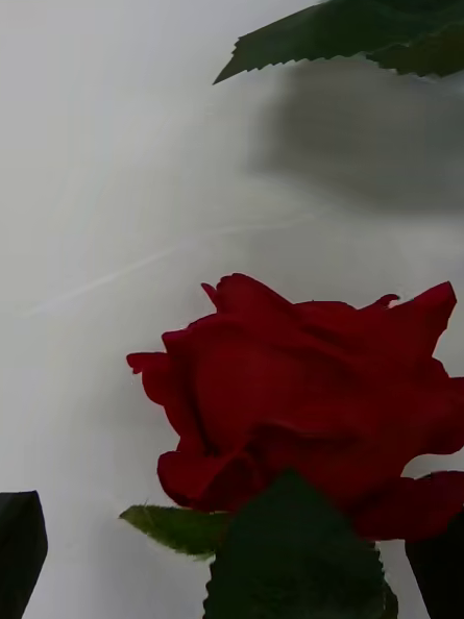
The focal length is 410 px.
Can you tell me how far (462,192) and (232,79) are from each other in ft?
0.329

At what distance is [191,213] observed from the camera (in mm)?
156

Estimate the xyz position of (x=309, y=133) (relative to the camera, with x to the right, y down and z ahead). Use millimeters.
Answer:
(30, -69, 158)

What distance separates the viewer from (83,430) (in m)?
0.147

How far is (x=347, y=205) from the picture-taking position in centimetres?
15.4

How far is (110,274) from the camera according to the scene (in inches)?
6.09

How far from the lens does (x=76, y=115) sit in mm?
165

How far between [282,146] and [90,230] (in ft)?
0.268

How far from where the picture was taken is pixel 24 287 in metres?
0.156

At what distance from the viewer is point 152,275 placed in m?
0.154

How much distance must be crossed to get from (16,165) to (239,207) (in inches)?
3.66

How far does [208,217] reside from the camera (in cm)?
15.6

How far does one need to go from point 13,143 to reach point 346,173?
13.5 centimetres

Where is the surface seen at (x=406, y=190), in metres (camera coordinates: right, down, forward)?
(0.066, -0.045, 0.153)

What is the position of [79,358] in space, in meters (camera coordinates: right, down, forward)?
(-0.056, 0.018, 0.151)

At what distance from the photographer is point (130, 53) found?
167mm

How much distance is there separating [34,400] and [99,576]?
0.065 m

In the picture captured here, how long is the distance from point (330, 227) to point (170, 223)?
60mm
